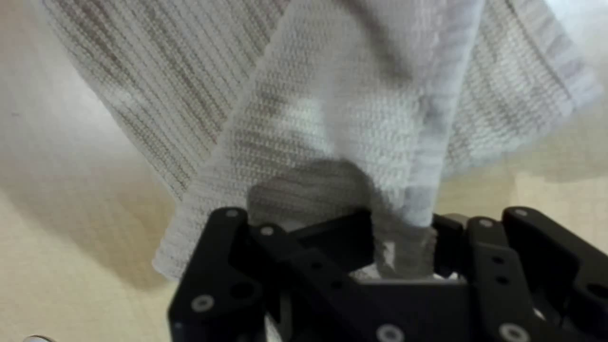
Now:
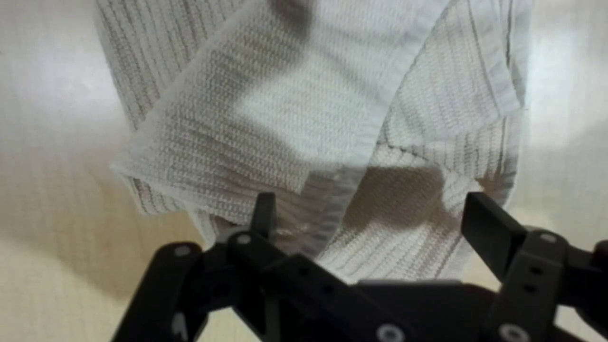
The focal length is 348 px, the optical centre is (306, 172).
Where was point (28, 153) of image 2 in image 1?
[68, 201]
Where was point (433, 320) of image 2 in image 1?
on the gripper
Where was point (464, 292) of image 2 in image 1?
on the gripper
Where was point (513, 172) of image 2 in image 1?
moved
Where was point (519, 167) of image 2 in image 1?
moved
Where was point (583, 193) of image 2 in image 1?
out of view
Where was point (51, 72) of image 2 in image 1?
[65, 123]
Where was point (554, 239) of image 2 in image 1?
on the gripper
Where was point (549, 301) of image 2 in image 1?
on the gripper
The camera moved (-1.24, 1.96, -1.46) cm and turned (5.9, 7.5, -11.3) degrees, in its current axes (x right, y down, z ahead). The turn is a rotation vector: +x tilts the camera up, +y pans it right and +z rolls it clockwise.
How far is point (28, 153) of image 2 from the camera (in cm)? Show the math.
Match in image 1: (68, 201)
Lens distortion: small
With the camera's turn undone = (68, 201) rotated by (-5.9, -7.5, 11.3) degrees = (-13, 185)
Disparity in x = -13 − 28 = -41 px
Pixels from centre = -13 − 306 = -319 px
Depth = (focal length × move right − pixels from centre × move ahead) ÷ disparity = (348 × (-1.24) − (-319) × (-1.46)) ÷ (-41) = (-431.52 − 465.74) ÷ (-41) = -897.26 ÷ (-41) = 21.9 cm
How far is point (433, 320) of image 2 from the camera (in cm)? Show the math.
Match in image 1: it moves with the camera, so can't triangulate
Depth by eye ≈ 8.3 cm
